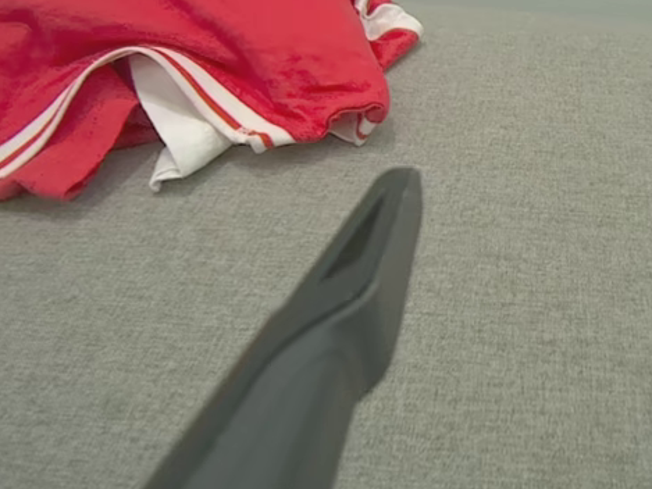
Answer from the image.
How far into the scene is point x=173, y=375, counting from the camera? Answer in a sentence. Measured from the camera, point x=173, y=375 is 24.1 cm away.
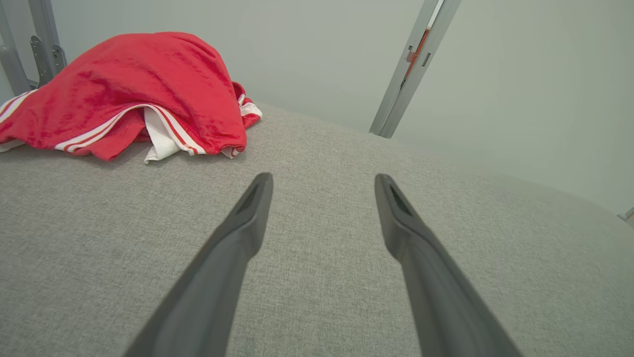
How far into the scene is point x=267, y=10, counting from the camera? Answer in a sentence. Measured from the camera, point x=267, y=10 is 60.8 cm away.
